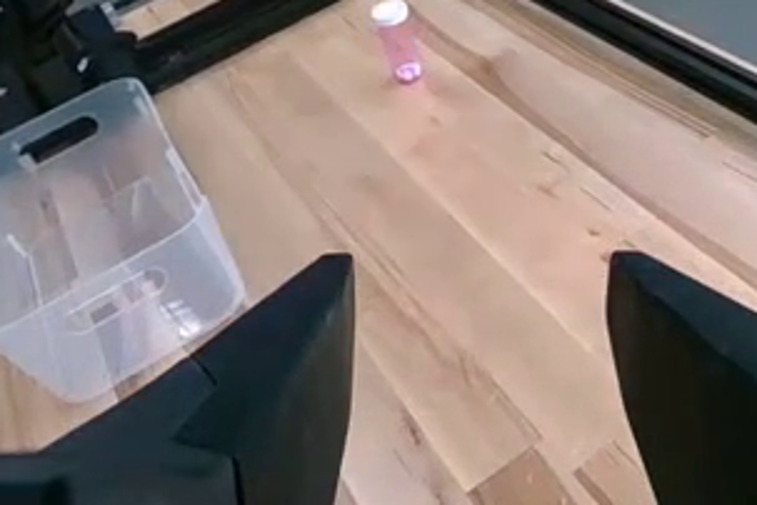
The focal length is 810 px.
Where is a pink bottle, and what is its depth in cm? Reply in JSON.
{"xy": [390, 11], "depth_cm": 60.7}
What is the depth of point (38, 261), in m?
0.568
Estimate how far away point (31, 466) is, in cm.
3.5
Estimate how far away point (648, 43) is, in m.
0.577
